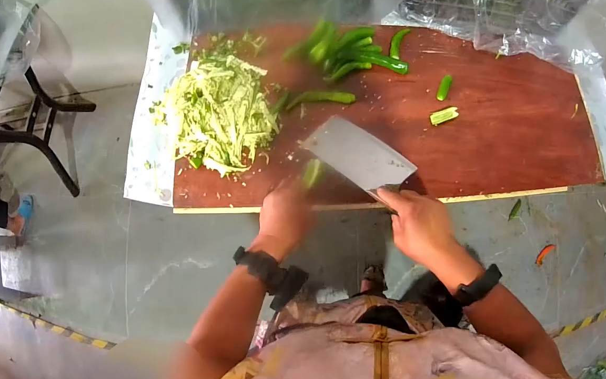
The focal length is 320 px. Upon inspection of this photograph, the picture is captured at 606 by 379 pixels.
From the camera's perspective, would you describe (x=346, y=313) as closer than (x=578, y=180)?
Yes

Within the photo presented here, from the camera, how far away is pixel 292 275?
439 millimetres

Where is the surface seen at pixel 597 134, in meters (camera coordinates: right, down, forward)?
(0.751, -0.126, 0.561)

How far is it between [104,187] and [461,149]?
1449 millimetres

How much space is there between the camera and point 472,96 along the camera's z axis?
2.013 feet

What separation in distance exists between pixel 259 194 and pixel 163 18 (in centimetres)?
41.5

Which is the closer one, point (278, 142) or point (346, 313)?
point (346, 313)

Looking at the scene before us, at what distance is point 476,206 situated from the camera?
50.14 inches

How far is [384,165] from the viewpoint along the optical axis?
50.2 cm

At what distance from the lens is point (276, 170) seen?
573 mm

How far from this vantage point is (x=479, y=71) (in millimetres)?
629

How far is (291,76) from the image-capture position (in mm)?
600

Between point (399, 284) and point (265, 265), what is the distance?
0.884m

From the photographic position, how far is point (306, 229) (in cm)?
121.1

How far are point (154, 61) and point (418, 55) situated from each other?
1.933ft

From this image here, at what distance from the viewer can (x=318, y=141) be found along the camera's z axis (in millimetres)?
552

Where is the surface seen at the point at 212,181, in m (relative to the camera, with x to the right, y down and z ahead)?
(-0.164, -0.012, 0.570)

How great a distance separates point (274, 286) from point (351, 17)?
0.543 m

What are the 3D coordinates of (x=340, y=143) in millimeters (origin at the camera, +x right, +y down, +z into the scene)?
(62, -78, 540)

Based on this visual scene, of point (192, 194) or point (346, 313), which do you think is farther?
point (192, 194)

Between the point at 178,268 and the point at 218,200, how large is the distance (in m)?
0.771
